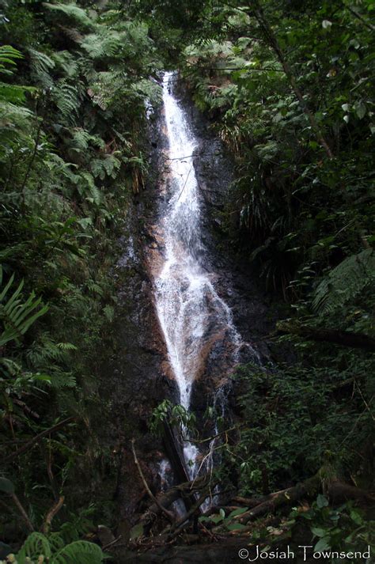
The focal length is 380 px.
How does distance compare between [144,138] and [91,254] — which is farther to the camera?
[144,138]

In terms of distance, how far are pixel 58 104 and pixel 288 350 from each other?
20.3ft

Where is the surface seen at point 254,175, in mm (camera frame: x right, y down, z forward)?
(1313, -2097, 7535)

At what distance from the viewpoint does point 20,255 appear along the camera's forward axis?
3666mm

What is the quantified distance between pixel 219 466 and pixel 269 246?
16.6 ft

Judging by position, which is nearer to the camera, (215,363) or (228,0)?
(228,0)

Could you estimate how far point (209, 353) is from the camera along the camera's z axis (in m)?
6.99

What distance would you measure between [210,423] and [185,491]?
9.56ft

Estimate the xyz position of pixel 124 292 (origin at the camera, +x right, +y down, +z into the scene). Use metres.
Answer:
(-1.24, 0.20, 7.54)

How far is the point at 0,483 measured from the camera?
137 centimetres

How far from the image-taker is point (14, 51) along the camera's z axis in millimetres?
4320

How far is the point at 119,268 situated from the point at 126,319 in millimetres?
1187

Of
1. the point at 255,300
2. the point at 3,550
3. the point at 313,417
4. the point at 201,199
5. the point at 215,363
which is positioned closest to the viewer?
the point at 3,550

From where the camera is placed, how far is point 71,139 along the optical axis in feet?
23.9

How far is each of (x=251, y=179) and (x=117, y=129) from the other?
3.75 metres

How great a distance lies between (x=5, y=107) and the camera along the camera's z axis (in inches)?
168

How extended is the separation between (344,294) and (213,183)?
7.89 m

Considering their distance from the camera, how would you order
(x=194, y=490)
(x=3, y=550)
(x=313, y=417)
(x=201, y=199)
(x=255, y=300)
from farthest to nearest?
(x=201, y=199), (x=255, y=300), (x=313, y=417), (x=194, y=490), (x=3, y=550)

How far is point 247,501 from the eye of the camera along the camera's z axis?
2943 millimetres

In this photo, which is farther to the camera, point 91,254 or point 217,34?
point 91,254

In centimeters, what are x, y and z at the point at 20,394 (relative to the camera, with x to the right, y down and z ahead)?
(-127, 85, 291)

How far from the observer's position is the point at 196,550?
7.21 ft

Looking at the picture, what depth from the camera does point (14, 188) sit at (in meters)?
4.31
